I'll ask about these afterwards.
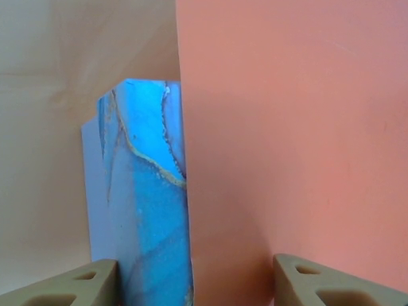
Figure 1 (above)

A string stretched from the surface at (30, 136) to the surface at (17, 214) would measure 1.2 inches.
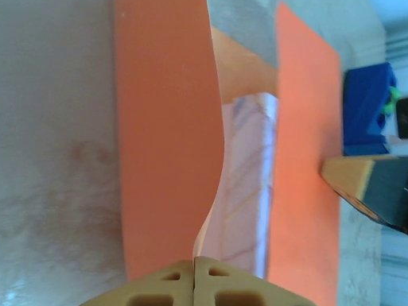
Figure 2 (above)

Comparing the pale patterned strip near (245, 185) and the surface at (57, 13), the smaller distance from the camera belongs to the surface at (57, 13).
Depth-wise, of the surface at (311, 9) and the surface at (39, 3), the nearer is the surface at (39, 3).
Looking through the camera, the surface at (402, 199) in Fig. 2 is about 10.4 inches away.
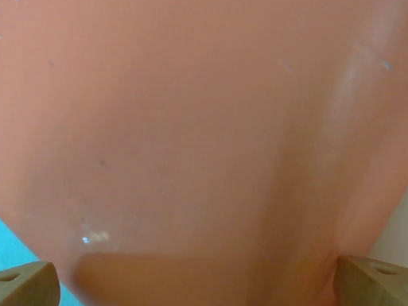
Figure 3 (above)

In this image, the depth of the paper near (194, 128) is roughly 3.5 inches.
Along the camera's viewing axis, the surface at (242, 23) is 3.4 inches out.
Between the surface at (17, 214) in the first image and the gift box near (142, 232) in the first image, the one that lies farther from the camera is the surface at (17, 214) in the first image.
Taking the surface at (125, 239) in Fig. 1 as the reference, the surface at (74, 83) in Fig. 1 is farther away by 2.0 inches.
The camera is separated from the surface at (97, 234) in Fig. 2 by 7.8 inches.
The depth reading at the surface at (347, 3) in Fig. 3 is 3.1 inches.
